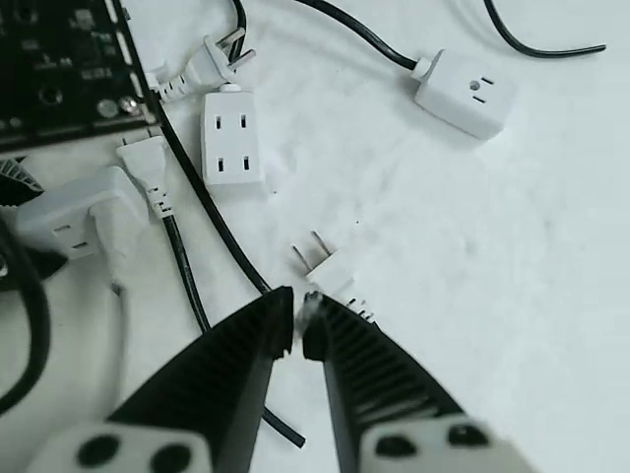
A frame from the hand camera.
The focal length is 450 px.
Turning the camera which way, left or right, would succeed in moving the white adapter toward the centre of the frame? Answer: left
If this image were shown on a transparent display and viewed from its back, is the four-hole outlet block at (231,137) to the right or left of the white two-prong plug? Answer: right
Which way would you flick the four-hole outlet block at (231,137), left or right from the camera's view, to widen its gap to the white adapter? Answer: right
